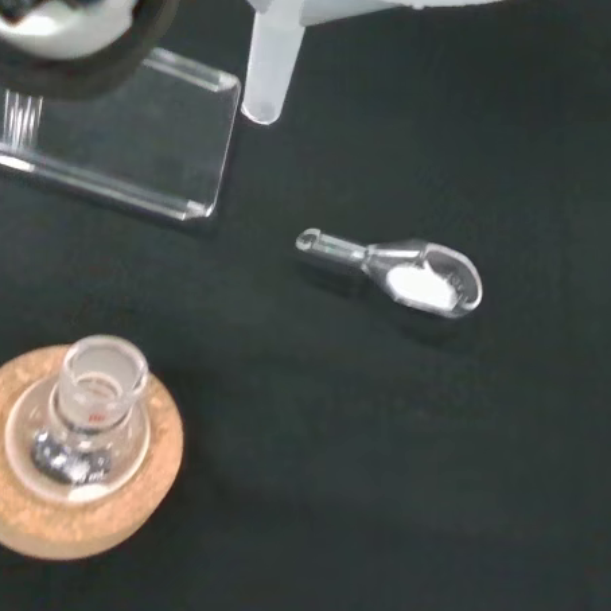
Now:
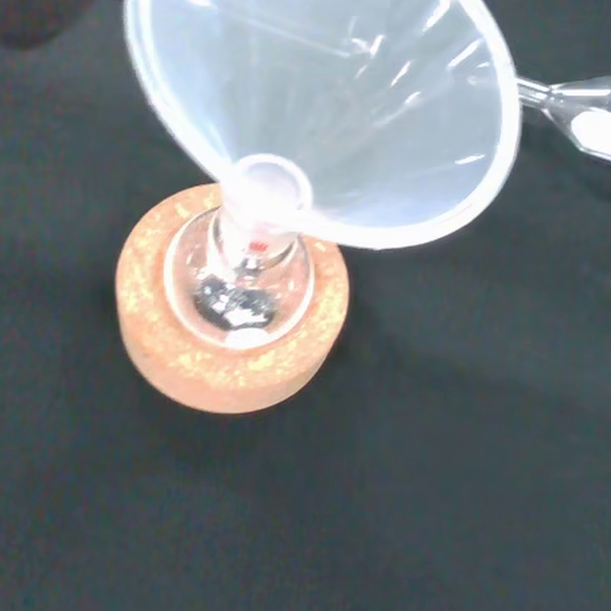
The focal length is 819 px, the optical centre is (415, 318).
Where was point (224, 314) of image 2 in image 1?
[62, 468]
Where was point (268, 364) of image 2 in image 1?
[105, 515]
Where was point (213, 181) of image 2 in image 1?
[55, 342]
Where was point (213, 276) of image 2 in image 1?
[52, 438]
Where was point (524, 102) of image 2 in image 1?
[345, 262]
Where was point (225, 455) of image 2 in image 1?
[61, 601]
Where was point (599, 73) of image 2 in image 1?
[411, 231]
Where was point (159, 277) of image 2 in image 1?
[0, 439]
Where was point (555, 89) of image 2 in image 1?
[371, 249]
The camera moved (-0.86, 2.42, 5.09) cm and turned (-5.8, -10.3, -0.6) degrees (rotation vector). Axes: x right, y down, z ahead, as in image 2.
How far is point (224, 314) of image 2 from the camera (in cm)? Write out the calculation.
Match in image 1: (62, 468)
Lens distortion: small
Corrected for the turn = (62, 468) rotated by (5.8, 10.3, 0.6) degrees = (228, 375)
Shift in y = 375 - 314 = 61 px
Pixels from centre = 375 - 318 = 57 px
Depth = (focal length × move down - pixels from centre × move ahead) / shift = (819 × 2.42 - 57 × 5.09) / 61 = (1981.98 - 290.13) / 61 = 1691.85 / 61 = 27.7 cm
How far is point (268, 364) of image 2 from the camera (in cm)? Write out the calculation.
Match in image 1: (105, 515)
Lens distortion: small
Corrected for the turn = (105, 515) rotated by (5.8, 10.3, 0.6) degrees = (267, 419)
Shift in y = 419 - 364 = 55 px
Pixels from centre = 419 - 318 = 101 px
Depth = (focal length × move down - pixels from centre × move ahead) / shift = (819 × 2.42 - 101 × 5.09) / 55 = (1981.98 - 514.09) / 55 = 1467.89 / 55 = 26.7 cm
